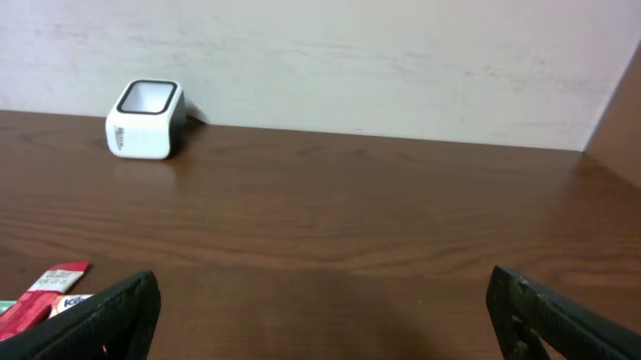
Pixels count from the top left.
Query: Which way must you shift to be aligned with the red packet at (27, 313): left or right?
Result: The red packet at (27, 313) lies to the gripper's left.
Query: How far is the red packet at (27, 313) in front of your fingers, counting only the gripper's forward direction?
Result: The forward offset of the red packet at (27, 313) from the gripper's fingertips along the gripper's axis is 10.8 cm.
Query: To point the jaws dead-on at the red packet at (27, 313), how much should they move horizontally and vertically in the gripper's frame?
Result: In gripper coordinates, pointing the fingers straight at the red packet at (27, 313) calls for a shift of 22.3 cm left and 12.5 cm down.
